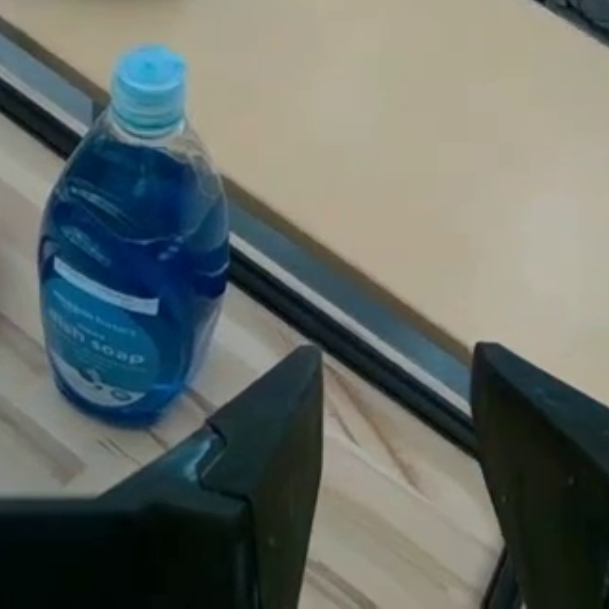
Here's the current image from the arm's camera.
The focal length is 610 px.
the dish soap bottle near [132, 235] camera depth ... 0.282 m
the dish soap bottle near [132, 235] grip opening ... 0.094 m
